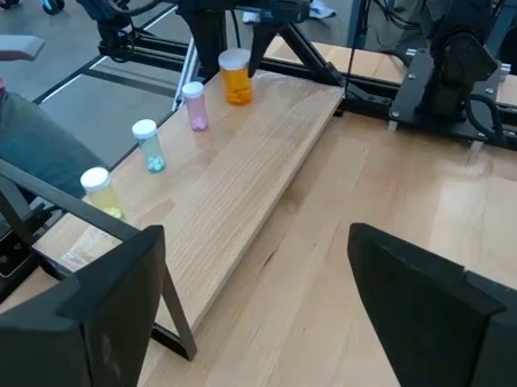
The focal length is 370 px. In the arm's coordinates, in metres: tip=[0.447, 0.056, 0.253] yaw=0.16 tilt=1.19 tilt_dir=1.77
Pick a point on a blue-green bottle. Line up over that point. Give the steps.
Blue-green bottle: pixel (147, 145)
Going straight down, the gripper lands: below the image
Gap right in the image ≈ -0.121 m
Gap up in the image ≈ 0.264 m
Image right, in the arm's axes = (cos(yaw), sin(yaw)) = (cos(0.16), sin(0.16)) = (0.987, 0.159)
Image up, in the arm's axes = (-sin(yaw), cos(yaw)) = (-0.159, 0.987)
Move = gap right × image right + gap up × image up = -0.121 × (0.987, 0.159) + 0.264 × (-0.159, 0.987) = (-0.161, 0.241) m
New position = tip + move = (0.447, 0.056) + (-0.161, 0.241) = (0.286, 0.297) m
Distance to move = √((-0.161)² + 0.241²) = 0.290 m
Already lined up (within 0.02 m)? 0.290 ≥ 0.02, so no
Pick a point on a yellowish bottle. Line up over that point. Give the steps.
Yellowish bottle: pixel (95, 189)
Going straight down, the gripper lands: below the image
Gap right in the image ≈ -0.156 m
Gap up in the image ≈ 0.187 m
Image right, in the arm's axes = (cos(yaw), sin(yaw)) = (cos(0.16), sin(0.16)) = (0.987, 0.159)
Image up, in the arm's axes = (-sin(yaw), cos(yaw)) = (-0.159, 0.987)
Move = gap right × image right + gap up × image up = -0.156 × (0.987, 0.159) + 0.187 × (-0.159, 0.987) = (-0.184, 0.160) m
New position = tip + move = (0.447, 0.056) + (-0.184, 0.160) = (0.263, 0.216) m
Distance to move = √((-0.184)² + 0.160²) = 0.244 m
Already lined up (within 0.02 m)? 0.244 ≥ 0.02, so no
